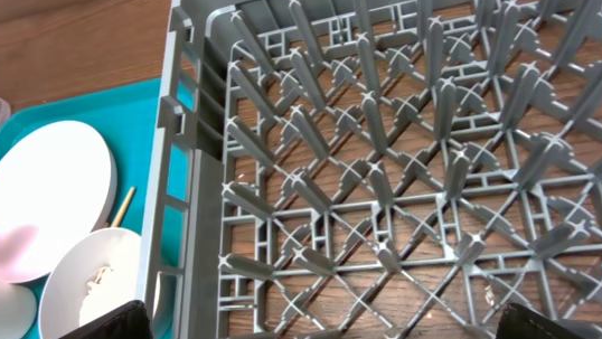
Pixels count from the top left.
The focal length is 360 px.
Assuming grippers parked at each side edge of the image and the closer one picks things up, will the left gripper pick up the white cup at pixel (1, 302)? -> Yes
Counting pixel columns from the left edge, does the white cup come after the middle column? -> No
